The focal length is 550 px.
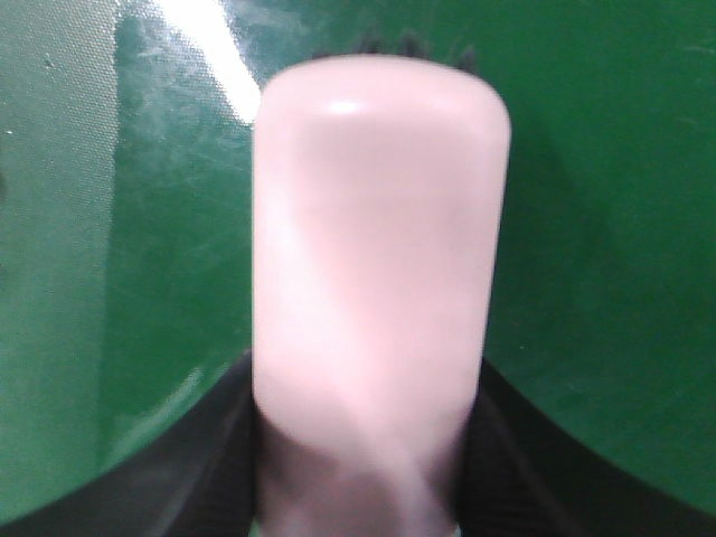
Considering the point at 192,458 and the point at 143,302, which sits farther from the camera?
the point at 143,302

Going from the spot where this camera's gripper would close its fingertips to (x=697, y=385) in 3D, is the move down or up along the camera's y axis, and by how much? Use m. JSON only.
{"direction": "down", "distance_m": 0.021}

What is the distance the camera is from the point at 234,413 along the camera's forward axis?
3.73 inches

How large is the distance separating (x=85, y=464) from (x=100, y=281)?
3.41 inches

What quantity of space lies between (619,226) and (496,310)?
5.2 centimetres

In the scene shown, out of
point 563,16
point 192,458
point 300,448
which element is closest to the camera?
point 192,458

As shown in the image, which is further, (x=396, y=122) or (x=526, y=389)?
(x=526, y=389)

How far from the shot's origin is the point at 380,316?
0.092 m

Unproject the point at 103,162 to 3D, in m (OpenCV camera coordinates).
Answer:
(-0.093, -0.032, 0.205)

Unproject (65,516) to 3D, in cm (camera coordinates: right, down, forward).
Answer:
(-3.3, 3.0, 6.3)

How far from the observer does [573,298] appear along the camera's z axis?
0.675 feet

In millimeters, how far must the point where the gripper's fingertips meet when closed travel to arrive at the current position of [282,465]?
25

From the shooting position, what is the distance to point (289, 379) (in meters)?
0.096

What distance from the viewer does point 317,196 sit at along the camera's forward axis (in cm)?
8.6

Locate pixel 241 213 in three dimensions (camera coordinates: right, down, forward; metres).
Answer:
(-0.043, -0.014, 0.206)

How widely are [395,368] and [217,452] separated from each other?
0.031 metres

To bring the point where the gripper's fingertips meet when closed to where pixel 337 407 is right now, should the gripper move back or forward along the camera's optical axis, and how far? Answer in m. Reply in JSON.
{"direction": "back", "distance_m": 0.025}

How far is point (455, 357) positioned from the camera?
0.098m

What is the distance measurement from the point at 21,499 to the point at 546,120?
27.2 centimetres

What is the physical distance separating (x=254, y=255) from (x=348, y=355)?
24mm

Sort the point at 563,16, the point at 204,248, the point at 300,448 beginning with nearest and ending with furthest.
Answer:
the point at 300,448
the point at 563,16
the point at 204,248

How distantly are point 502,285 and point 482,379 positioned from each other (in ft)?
0.346

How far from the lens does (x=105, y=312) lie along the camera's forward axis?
0.726 feet

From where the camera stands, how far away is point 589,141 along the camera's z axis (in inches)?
7.50

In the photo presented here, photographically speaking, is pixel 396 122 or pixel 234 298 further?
pixel 234 298

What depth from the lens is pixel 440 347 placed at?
0.096 meters

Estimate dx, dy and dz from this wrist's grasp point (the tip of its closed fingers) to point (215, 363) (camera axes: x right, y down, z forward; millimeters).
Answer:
(-57, 16, 104)
